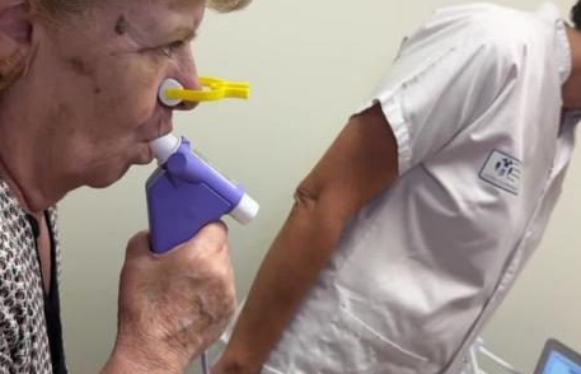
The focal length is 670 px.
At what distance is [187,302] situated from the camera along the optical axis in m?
0.74

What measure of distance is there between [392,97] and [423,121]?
2.5 inches

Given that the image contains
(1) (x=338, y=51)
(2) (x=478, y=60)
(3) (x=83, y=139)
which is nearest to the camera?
(3) (x=83, y=139)

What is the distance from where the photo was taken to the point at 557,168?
1.28 metres

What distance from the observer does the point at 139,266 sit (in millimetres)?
755

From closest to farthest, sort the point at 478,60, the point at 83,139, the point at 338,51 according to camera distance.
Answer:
the point at 83,139
the point at 478,60
the point at 338,51

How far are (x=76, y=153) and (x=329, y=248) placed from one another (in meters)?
0.57

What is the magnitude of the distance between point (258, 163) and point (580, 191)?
854 millimetres

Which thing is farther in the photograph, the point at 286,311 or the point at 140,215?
the point at 140,215

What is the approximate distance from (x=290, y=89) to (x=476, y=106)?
1.97 ft

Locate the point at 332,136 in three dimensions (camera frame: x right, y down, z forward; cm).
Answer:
(10, -12, 166)

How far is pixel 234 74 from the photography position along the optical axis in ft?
5.10

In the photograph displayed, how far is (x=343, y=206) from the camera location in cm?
112

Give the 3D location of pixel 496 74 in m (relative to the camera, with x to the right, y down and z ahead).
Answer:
(0.33, -0.18, 1.06)

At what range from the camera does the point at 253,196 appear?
5.57 feet

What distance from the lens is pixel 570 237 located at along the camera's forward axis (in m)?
1.80

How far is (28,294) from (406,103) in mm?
642

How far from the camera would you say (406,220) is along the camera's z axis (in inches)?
45.9

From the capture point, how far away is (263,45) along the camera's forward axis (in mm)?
1544

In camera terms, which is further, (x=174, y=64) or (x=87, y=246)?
(x=87, y=246)

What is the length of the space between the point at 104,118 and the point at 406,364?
2.62ft

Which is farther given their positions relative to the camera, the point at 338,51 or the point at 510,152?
the point at 338,51

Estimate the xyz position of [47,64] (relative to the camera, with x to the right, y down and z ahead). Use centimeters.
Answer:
(-22, -11, 62)
